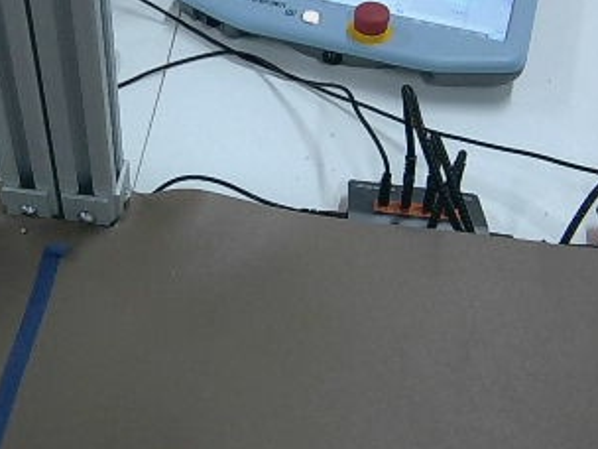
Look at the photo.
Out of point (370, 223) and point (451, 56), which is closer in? Should be point (370, 223).
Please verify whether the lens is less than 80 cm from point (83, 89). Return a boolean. True
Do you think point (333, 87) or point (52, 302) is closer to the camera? I'd say point (52, 302).
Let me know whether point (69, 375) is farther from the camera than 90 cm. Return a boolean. False
